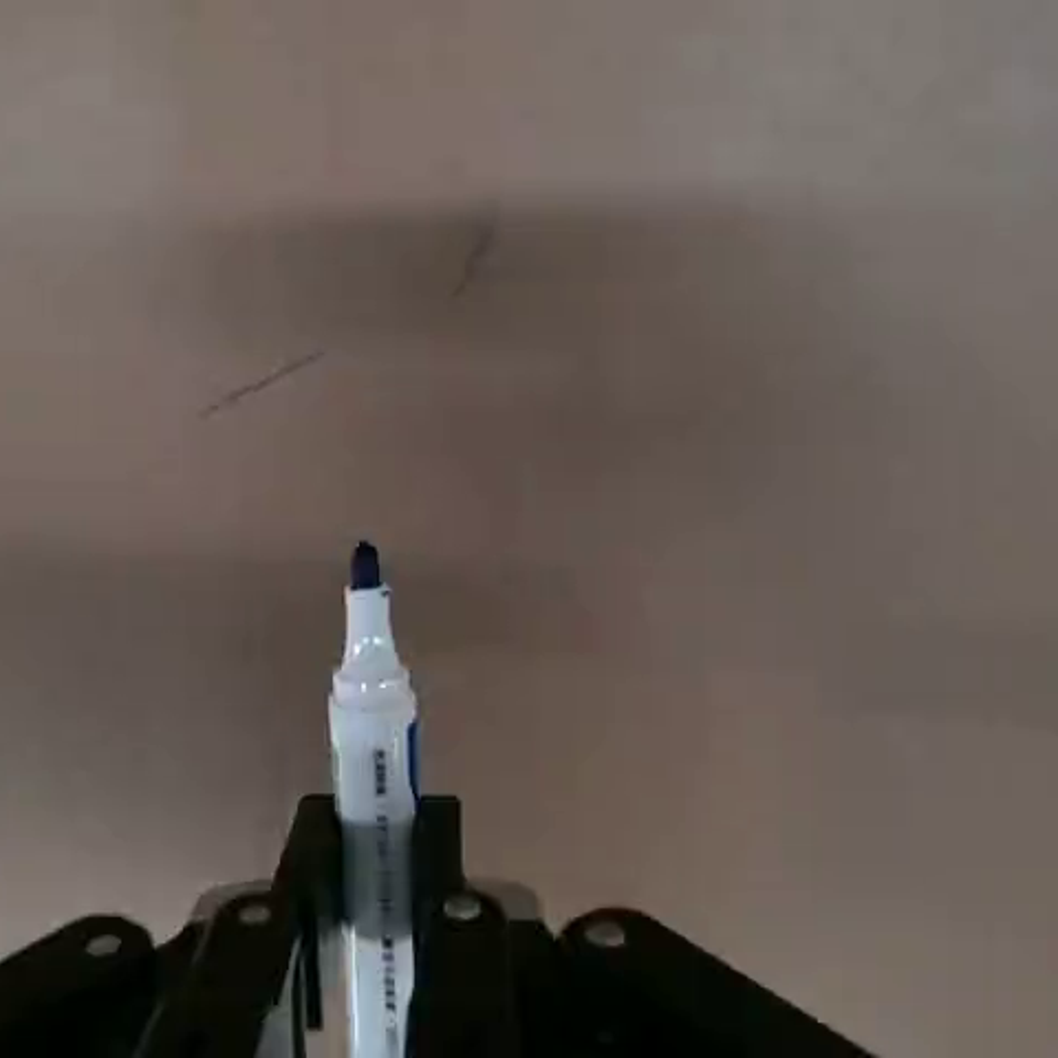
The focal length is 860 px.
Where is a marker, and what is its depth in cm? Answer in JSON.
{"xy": [373, 699], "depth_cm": 13.7}
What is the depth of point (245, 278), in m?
0.242
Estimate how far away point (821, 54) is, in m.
0.187
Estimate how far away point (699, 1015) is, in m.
0.087
